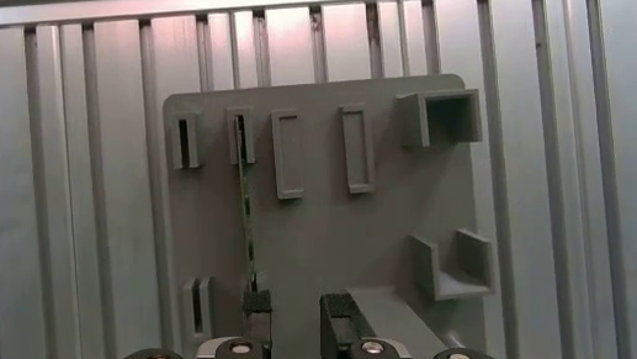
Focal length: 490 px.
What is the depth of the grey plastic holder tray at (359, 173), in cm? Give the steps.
Real size ≈ 20.9 cm
Opposite edges: (169, 256), (477, 232)
Size in the image = √((477 − 169)² + (256 − 232)²) = 309 px
Depth = focal length × real size ÷ size in the image = 490 × 20.9 ÷ 309 = 33.1 cm
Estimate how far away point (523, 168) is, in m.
0.340
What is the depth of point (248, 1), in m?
0.340
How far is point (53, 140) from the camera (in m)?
0.335
